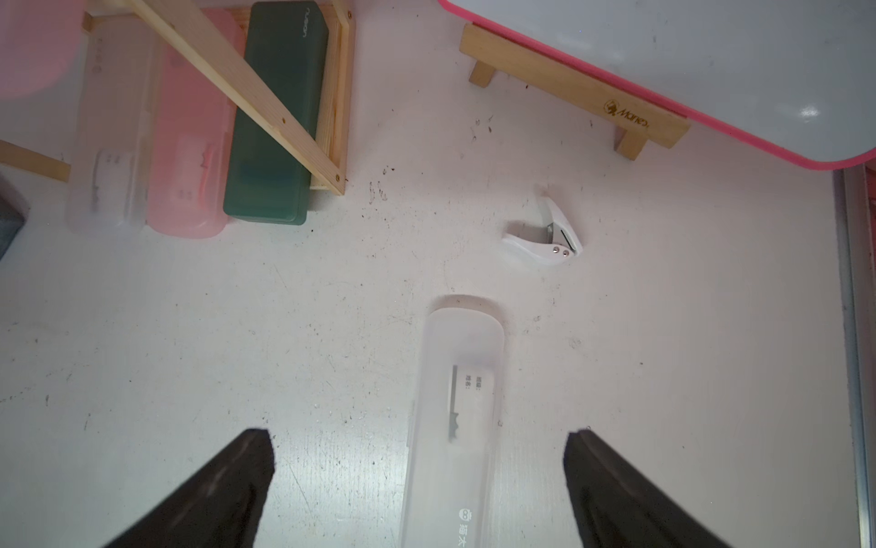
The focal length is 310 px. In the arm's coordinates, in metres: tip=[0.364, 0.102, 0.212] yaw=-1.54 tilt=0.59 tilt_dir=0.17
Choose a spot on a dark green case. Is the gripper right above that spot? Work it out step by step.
Dark green case: pixel (287, 39)
Spot straight below the gripper: (443, 358)
Error right in the image ≈ -0.145 m
Error up in the image ≈ 0.277 m
Image right, in the arm's axes = (cos(yaw), sin(yaw)) = (cos(-1.54), sin(-1.54)) = (0.031, -1.000)
Image up, in the arm's axes = (-sin(yaw), cos(yaw)) = (1.000, 0.031)
Move = error right × image right + error up × image up = -0.145 × (0.031, -1.000) + 0.277 × (1.000, 0.031) = (0.273, 0.154) m
New position = tip + move = (0.364, 0.102) + (0.273, 0.154) = (0.637, 0.256) m
Distance to move = √(0.273² + 0.154²) = 0.313 m
Lined up (within 0.02 m)? 0.313 ≥ 0.02, so no
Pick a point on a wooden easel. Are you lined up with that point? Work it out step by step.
Wooden easel: pixel (643, 120)
Spot straight below the gripper: (443, 358)
Error right in the image ≈ 0.161 m
Error up in the image ≈ 0.181 m
Image right, in the arm's axes = (cos(yaw), sin(yaw)) = (cos(-1.54), sin(-1.54)) = (0.031, -1.000)
Image up, in the arm's axes = (-sin(yaw), cos(yaw)) = (1.000, 0.031)
Move = error right × image right + error up × image up = 0.161 × (0.031, -1.000) + 0.181 × (1.000, 0.031) = (0.186, -0.155) m
New position = tip + move = (0.364, 0.102) + (0.186, -0.155) = (0.550, -0.053) m
Distance to move = √(0.186² + (-0.155)²) = 0.242 m
Lined up (within 0.02 m)? 0.242 ≥ 0.02, so no
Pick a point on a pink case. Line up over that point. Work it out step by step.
Pink case: pixel (196, 111)
Spot straight below the gripper: (443, 358)
Error right in the image ≈ -0.242 m
Error up in the image ≈ 0.222 m
Image right, in the arm's axes = (cos(yaw), sin(yaw)) = (cos(-1.54), sin(-1.54)) = (0.031, -1.000)
Image up, in the arm's axes = (-sin(yaw), cos(yaw)) = (1.000, 0.031)
Move = error right × image right + error up × image up = -0.242 × (0.031, -1.000) + 0.222 × (1.000, 0.031) = (0.214, 0.249) m
New position = tip + move = (0.364, 0.102) + (0.214, 0.249) = (0.578, 0.351) m
Distance to move = √(0.214² + 0.249²) = 0.328 m
Lined up before moving (within 0.02 m)? 0.328 ≥ 0.02, so no
